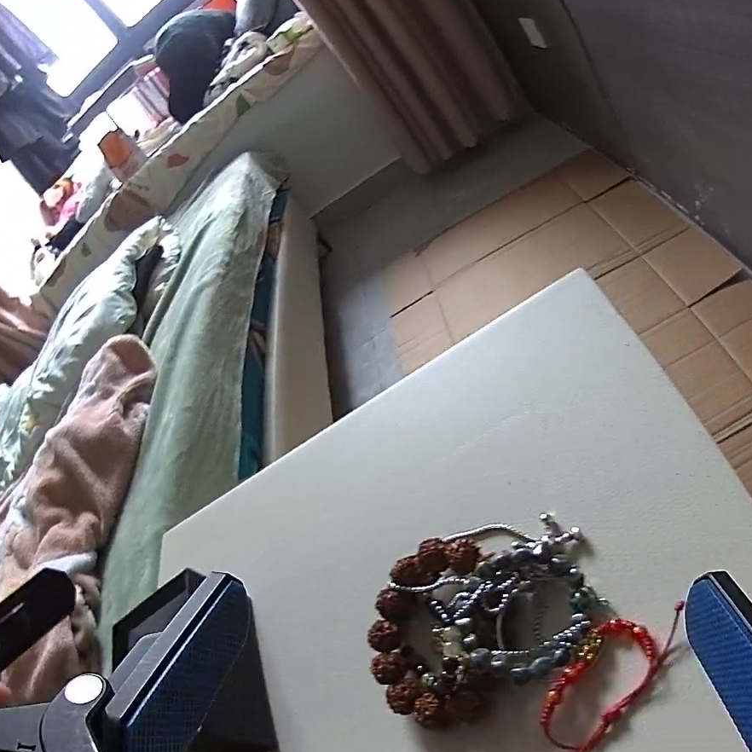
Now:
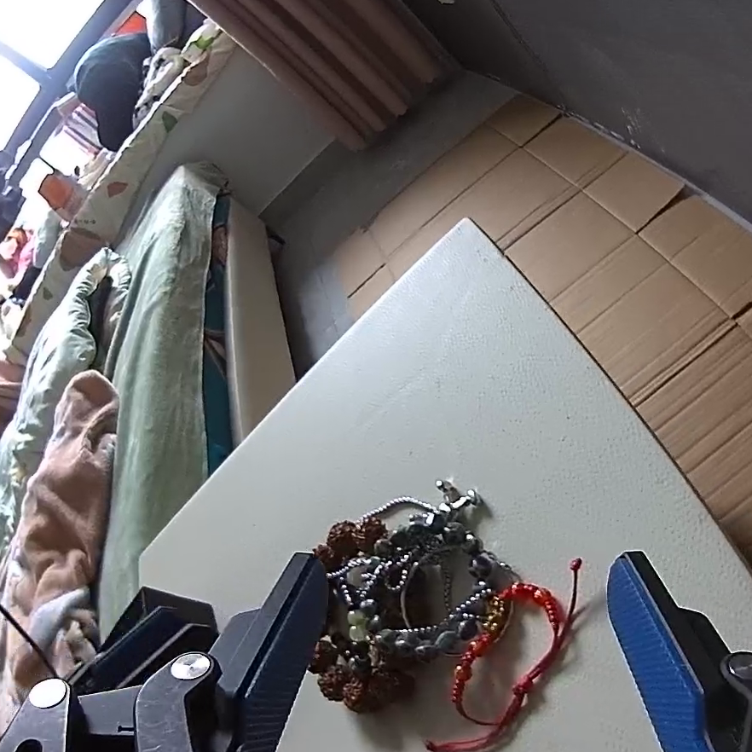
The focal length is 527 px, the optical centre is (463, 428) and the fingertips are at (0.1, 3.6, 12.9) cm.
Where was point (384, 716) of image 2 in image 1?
[451, 734]
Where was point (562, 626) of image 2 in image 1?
[655, 662]
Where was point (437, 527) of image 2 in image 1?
[545, 557]
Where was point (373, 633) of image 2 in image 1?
[467, 651]
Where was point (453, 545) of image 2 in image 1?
[555, 576]
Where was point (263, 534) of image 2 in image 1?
[330, 534]
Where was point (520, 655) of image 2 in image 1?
[607, 685]
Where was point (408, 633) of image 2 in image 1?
[504, 655]
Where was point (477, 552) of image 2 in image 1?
[580, 585]
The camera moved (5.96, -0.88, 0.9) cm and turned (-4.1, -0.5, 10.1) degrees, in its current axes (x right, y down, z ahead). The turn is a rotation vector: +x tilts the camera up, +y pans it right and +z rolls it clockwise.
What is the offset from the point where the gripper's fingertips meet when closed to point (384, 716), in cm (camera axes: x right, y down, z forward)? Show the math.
In image 1: (451, 734)
Lens distortion: too large to triangulate
Estimated depth ~ 22.6 cm
Right of the camera ~ -3.9 cm
Down from the camera ~ 14.0 cm
From the fingertips = (right, down, depth) - fingertips = (-3.9, 14.0, 22.6) - (0.1, 3.6, 12.9) = (-4.0, 10.4, 9.7) cm
Between the fingers? no
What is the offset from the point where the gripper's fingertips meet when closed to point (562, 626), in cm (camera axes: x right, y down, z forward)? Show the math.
In image 1: (655, 662)
Lens distortion: too large to triangulate
Estimated depth ~ 19.5 cm
Right of the camera ~ 3.9 cm
Down from the camera ~ 7.8 cm
From the fingertips = (right, down, depth) - fingertips = (3.9, 7.8, 19.5) - (0.1, 3.6, 12.9) = (3.8, 4.2, 6.6) cm
Between the fingers? no
